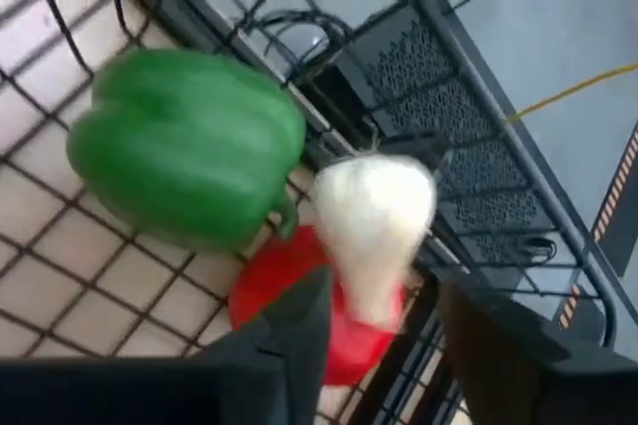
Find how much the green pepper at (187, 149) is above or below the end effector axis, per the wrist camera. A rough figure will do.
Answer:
up: 3 centimeters
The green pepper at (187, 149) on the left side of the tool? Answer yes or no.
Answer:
yes
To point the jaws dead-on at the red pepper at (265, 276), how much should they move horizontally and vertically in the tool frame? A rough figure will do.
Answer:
left: 5 centimeters / down: 3 centimeters
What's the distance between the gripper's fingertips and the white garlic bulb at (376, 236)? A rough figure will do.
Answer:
3 centimeters
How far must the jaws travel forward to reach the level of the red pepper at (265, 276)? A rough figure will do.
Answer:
5 centimeters
